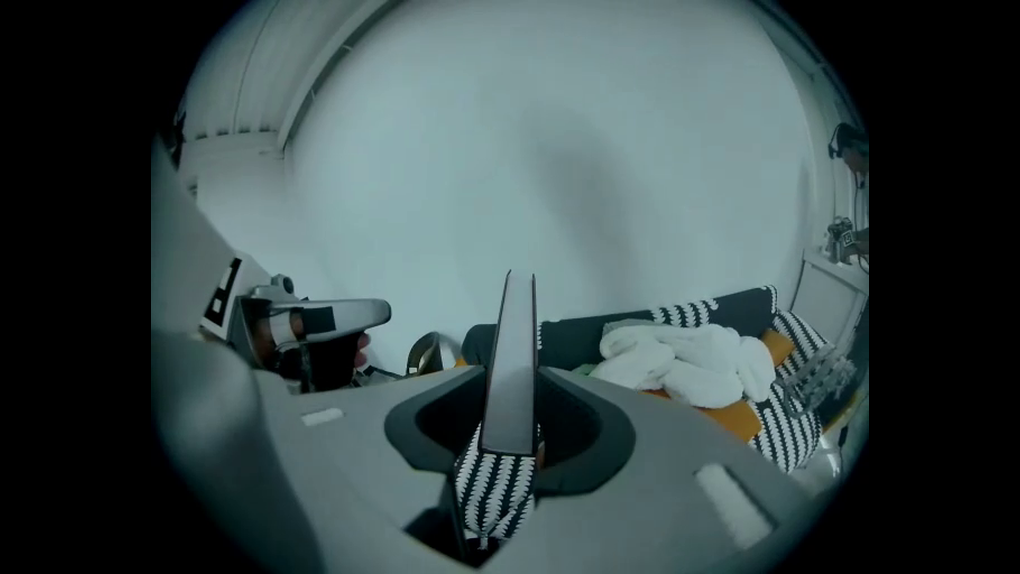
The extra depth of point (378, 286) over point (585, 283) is 29.5 cm.
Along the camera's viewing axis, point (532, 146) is 42.4 cm out.
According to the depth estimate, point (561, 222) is 49.5 cm from the camera.
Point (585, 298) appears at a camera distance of 56.7 cm.
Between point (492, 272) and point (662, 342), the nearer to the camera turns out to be point (662, 342).
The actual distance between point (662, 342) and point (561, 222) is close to 48.3 cm.
